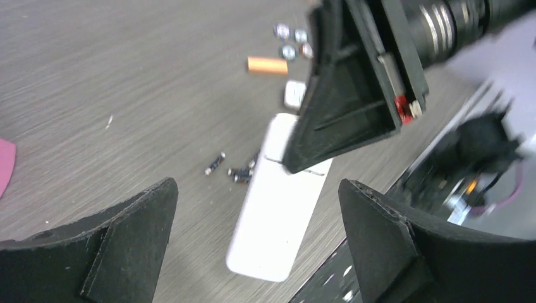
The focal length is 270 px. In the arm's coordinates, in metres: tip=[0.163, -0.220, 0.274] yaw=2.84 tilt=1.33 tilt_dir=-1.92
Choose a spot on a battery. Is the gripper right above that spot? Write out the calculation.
Battery: pixel (218, 160)
Going straight down, the gripper lands at: (244, 214)
Gap right in the image ~ -0.021 m
Gap up in the image ~ 0.126 m
Image right, in the arm's axes = (cos(yaw), sin(yaw)) = (cos(2.84), sin(2.84)) = (-0.955, 0.297)
Image up, in the arm's axes = (-sin(yaw), cos(yaw)) = (-0.297, -0.955)
Move = gap right * image right + gap up * image up = -0.021 * (-0.955, 0.297) + 0.126 * (-0.297, -0.955) = (-0.017, -0.127) m
Goal = tip + move = (0.163, -0.220) + (-0.017, -0.127) = (0.146, -0.347) m
Distance to move = sqrt((-0.017)**2 + (-0.127)**2) = 0.128 m
Lined up (within 0.02 m)? 0.128 >= 0.02, so no
